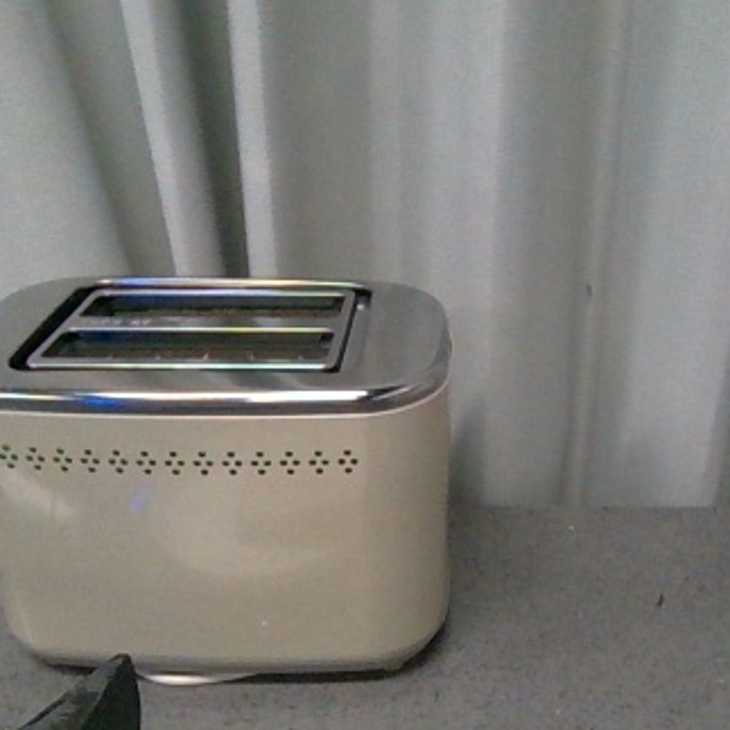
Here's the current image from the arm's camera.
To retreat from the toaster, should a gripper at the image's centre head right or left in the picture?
Right.
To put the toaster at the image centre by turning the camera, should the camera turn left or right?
Left.
